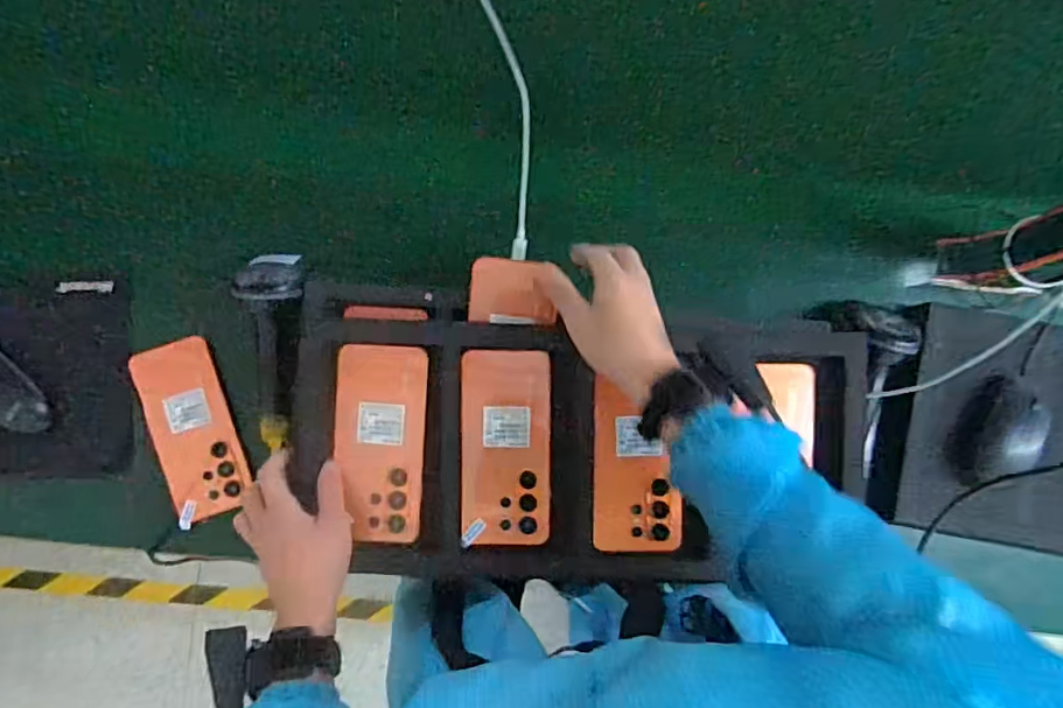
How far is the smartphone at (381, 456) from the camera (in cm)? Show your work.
Edges: (383, 345), (373, 543)
Actual size across the view ~ 17.1 cm
Size in the image = sqrt((383 - 373)**2 + (543 - 345)**2) = 198 px
Focal length ~ 670 px
Depth = focal length * actual size / size in the image = 670 * 17.1 / 198 = 57.9 cm
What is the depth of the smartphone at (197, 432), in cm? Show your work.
Edges: (163, 344), (220, 516)
Actual size across the view ~ 17.6 cm
Size in the image = sqrt((220 - 163)**2 + (516 - 344)**2) = 181 px
Depth = focal length * actual size / size in the image = 670 * 17.6 / 181 = 65.1 cm
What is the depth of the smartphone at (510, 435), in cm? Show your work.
Edges: (505, 350), (505, 545)
Actual size across the view ~ 17.0 cm
Size in the image = 545 - 350 = 195 px
Depth = focal length * actual size / size in the image = 670 * 17.0 / 195 = 58.4 cm
